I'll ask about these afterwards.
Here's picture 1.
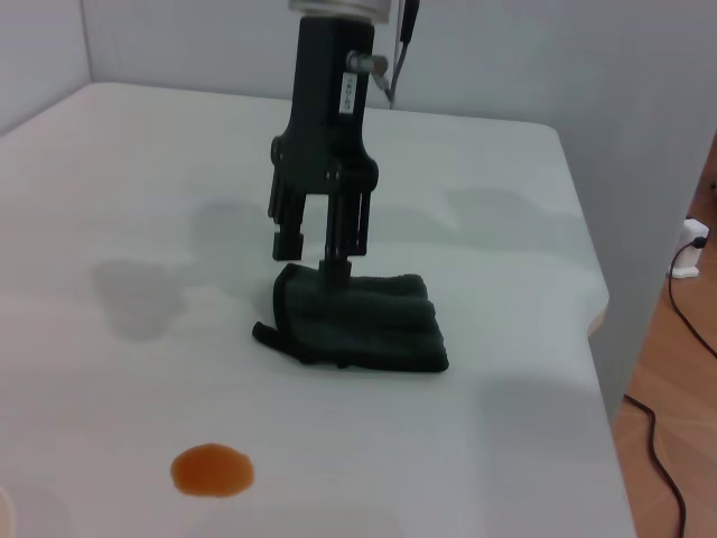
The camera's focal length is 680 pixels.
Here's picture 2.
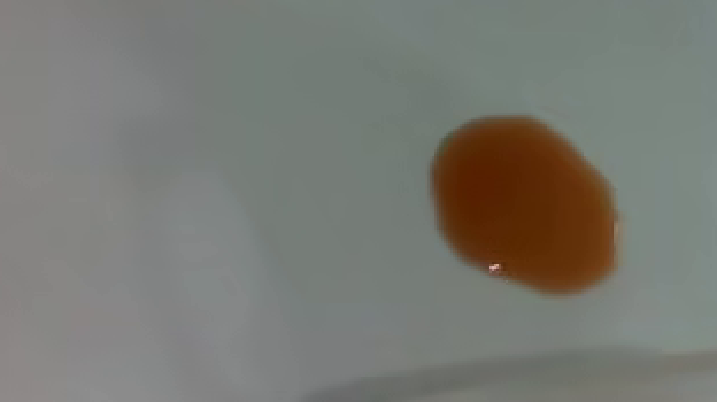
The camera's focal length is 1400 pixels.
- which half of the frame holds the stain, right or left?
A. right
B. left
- A
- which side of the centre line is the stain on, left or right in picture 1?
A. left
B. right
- A
